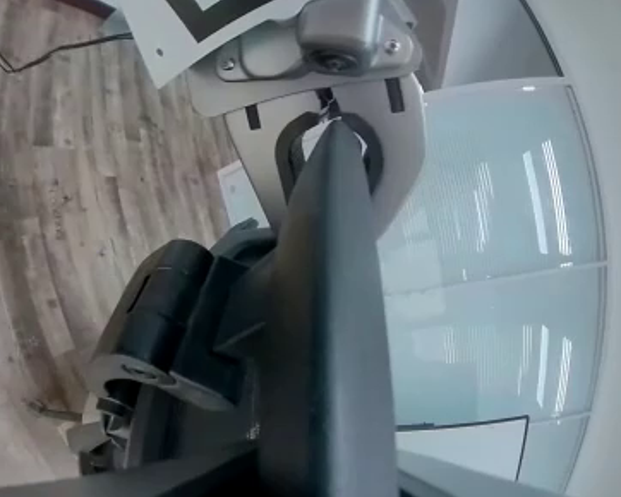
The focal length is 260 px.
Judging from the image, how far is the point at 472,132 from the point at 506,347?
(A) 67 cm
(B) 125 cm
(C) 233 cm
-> (B) 125 cm
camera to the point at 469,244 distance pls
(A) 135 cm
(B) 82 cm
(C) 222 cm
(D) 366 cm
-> (A) 135 cm
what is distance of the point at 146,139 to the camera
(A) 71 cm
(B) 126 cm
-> (B) 126 cm
